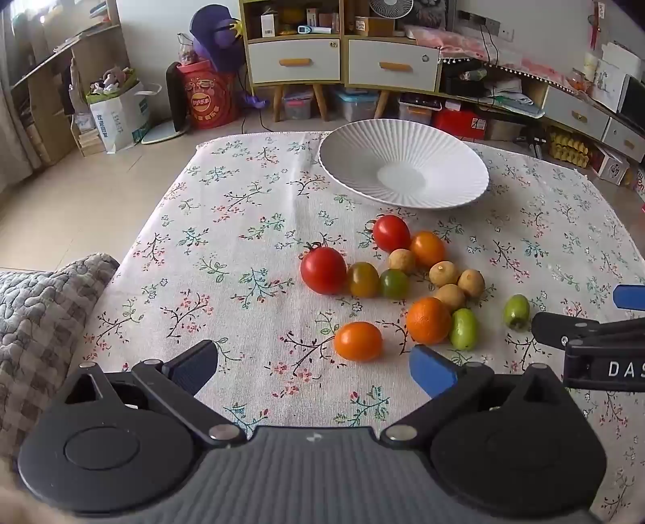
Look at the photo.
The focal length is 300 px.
How far does the camera sit from the orange tomato located at [357, 341] in cm?
Answer:
It's about 20.6 centimeters away.
Looking at the large red tomato located at [323, 270], how wide is it in cm?
Answer:
Somewhere near 3.8 centimeters.
will need to grip the orange tomato located at [357, 341], how wide is it
Report lengths in cm.
Answer:
That'd be about 3.5 centimeters.
Now determine: the large red tomato located at [323, 270] or the ribbed white plate located at [395, 162], which is farther from the camera?
Answer:
The ribbed white plate is more distant.
